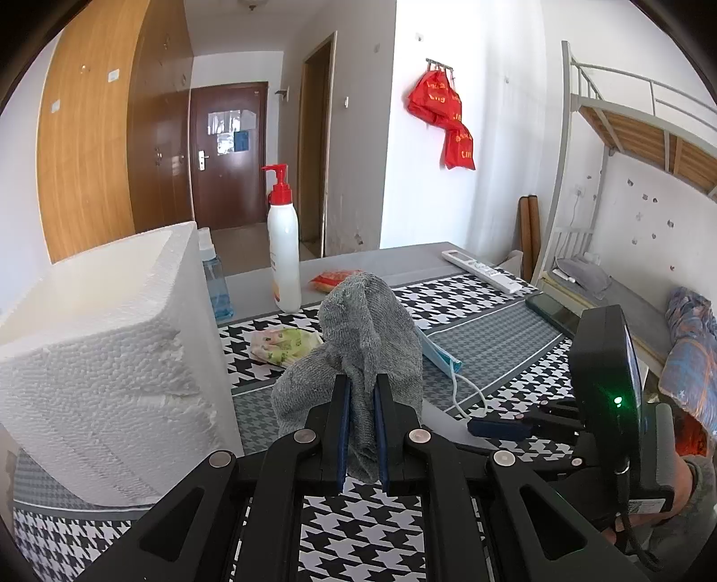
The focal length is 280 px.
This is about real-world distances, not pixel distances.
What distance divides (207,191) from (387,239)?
9.309 ft

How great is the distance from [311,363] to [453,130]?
161.6 centimetres

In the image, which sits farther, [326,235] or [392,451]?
[326,235]

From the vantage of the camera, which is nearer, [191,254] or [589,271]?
[191,254]

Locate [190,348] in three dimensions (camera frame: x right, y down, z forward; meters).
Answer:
(-0.083, 0.018, 0.116)

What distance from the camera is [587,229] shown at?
1496 millimetres

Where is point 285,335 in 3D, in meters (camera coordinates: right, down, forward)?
(-0.078, 0.024, 0.282)

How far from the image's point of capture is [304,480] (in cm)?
6.5

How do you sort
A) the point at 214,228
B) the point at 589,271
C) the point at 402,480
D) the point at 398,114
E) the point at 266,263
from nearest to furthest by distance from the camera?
the point at 402,480 < the point at 398,114 < the point at 589,271 < the point at 266,263 < the point at 214,228

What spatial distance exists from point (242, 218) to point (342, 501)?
3.861 meters

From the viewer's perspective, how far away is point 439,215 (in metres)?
1.582

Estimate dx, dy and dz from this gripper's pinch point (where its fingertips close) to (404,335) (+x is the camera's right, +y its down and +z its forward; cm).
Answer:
(2.3, -2.2, 1.0)

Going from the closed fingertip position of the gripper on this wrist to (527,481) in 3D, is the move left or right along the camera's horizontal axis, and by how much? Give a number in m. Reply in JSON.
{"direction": "right", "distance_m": 0.045}

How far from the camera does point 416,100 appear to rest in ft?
3.408

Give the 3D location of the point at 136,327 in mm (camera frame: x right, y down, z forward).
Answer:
(-85, 6, 79)

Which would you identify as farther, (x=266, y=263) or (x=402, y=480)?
(x=266, y=263)

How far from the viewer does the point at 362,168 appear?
147.2 centimetres

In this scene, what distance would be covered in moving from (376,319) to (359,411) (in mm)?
42

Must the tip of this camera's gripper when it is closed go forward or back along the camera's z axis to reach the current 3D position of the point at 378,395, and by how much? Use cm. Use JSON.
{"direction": "back", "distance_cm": 2.7}

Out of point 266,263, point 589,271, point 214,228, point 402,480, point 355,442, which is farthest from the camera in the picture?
point 214,228

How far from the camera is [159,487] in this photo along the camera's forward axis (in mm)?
125

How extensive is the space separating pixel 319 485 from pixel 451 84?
5.899 feet

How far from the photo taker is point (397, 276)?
0.494 m

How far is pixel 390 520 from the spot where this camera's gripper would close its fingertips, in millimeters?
121

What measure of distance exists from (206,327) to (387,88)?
1470mm

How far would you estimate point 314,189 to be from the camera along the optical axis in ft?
8.474

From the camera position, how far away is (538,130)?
1584 mm
